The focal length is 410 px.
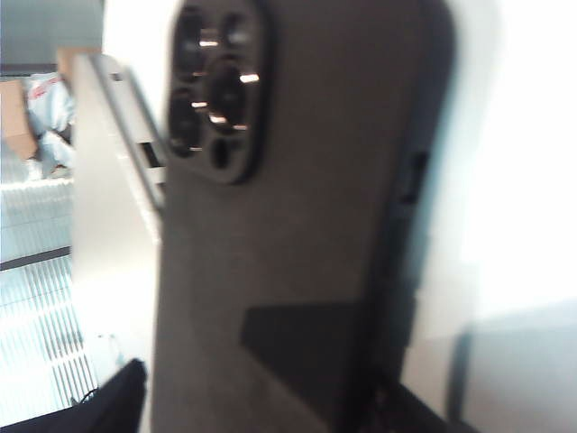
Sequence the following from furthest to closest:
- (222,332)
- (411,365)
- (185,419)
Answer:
(185,419), (222,332), (411,365)

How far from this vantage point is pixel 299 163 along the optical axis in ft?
0.274

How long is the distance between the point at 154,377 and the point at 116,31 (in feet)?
0.531

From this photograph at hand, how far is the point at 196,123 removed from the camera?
10.6 cm

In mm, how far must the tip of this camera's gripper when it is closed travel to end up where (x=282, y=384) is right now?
7

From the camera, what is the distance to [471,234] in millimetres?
72

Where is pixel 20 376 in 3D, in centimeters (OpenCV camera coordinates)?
(-123.9, 73.1, 185.6)

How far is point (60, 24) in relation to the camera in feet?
6.991

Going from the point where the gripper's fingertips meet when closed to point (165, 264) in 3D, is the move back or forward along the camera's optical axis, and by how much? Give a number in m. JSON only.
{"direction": "forward", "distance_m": 0.035}

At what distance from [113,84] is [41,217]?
2.122m

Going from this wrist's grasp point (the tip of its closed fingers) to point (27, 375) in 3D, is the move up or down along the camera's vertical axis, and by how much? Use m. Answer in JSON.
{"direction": "down", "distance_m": 0.696}

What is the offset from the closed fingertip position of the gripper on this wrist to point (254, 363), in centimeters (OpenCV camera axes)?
(-0.1, 0.0, 0.8)

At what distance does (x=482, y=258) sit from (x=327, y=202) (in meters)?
0.029

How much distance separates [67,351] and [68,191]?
77.6 centimetres

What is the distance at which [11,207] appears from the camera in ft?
6.287

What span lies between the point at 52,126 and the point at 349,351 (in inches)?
59.91

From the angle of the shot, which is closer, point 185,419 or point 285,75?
point 285,75

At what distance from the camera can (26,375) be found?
1872mm

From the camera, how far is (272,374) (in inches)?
3.92

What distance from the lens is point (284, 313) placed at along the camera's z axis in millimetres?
93

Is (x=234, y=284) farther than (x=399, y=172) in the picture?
Yes

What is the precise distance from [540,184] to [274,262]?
5.4 cm

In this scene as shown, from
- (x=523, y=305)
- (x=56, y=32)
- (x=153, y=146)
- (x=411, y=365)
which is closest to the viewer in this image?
(x=523, y=305)

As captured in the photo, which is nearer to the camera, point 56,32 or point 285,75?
point 285,75

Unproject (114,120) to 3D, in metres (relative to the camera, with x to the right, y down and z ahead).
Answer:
(-0.077, -0.041, 0.178)

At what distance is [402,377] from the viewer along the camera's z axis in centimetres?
9.3

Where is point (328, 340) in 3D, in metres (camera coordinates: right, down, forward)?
(0.007, 0.026, 0.085)
